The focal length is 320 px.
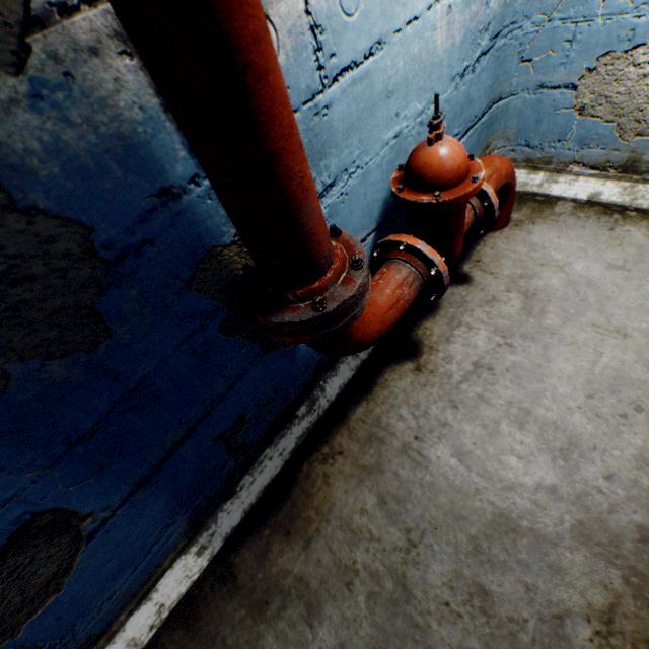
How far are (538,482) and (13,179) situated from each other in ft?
6.01

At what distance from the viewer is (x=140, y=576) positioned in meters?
1.25

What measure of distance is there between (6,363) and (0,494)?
35 cm

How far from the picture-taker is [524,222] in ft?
7.14

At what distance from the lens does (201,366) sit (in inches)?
42.1

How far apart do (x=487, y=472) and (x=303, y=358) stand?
93 cm

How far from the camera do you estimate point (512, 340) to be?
5.58ft

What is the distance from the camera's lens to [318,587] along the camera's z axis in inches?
50.6

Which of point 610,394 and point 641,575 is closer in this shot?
point 641,575

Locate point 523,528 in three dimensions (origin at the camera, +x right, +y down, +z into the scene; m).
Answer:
(0.76, 0.78, 1.24)

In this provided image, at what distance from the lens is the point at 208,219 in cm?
89

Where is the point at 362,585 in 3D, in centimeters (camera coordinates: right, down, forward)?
(15, 101, 125)

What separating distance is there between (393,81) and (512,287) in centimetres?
128

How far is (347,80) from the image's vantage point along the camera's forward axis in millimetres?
1063

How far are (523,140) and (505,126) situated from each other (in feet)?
0.54

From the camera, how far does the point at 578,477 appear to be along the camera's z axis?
1.29 meters

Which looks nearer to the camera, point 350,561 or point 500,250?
point 350,561

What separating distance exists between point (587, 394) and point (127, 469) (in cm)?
185

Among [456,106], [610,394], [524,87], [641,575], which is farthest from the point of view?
[524,87]

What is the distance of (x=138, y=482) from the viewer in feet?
3.48

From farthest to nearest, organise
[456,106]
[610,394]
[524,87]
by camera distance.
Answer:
[524,87], [456,106], [610,394]

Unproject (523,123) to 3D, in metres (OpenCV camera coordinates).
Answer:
(1.29, -1.30, 2.10)

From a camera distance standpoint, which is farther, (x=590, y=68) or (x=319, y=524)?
(x=590, y=68)
